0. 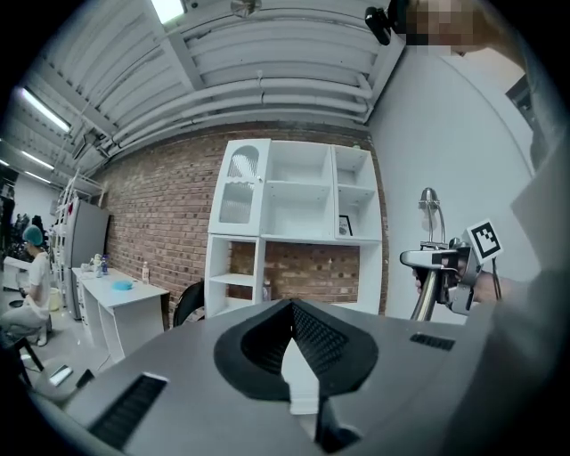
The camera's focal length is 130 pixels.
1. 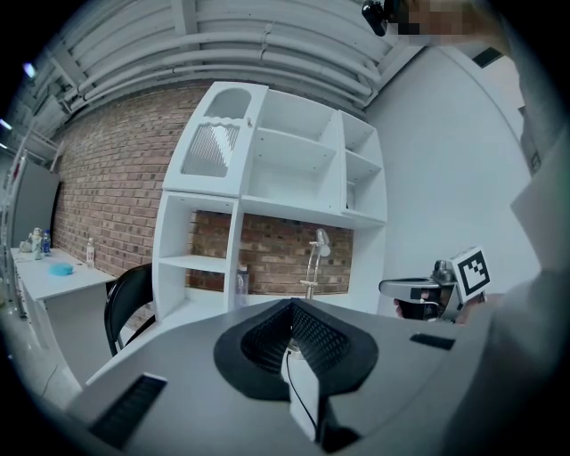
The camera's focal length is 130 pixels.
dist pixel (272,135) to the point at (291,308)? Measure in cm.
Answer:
Approximately 63.7 cm.
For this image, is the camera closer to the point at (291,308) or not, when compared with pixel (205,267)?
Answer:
Yes
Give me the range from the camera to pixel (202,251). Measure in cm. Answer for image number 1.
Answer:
I'd say 67.2 cm.
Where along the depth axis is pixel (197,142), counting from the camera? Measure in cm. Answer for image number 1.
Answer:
Maybe 41.8 cm.
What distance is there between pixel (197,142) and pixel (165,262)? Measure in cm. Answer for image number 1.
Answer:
Estimated: 46.5 cm.
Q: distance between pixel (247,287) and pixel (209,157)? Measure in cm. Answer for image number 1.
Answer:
Just about 57.8 cm.
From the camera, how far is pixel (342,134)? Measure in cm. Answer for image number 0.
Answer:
It's roughly 117.5 cm from the lens.
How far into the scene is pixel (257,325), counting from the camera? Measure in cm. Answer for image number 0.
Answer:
It's 6.6 cm away.
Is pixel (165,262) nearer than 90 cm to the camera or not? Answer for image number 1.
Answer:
Yes
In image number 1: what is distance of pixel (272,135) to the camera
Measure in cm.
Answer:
51.9 cm from the camera.
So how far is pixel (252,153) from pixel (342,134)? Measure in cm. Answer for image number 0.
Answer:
I get 103.4 cm.
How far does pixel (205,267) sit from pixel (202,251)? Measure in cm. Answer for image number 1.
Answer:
Around 33.2 cm, point to point.
